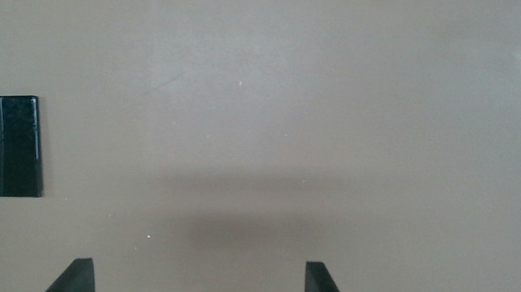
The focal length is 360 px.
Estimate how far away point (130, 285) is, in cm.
57.0
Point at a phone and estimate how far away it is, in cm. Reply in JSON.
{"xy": [14, 114], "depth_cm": 54.6}
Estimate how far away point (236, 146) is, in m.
0.549
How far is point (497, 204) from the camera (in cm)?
55.0
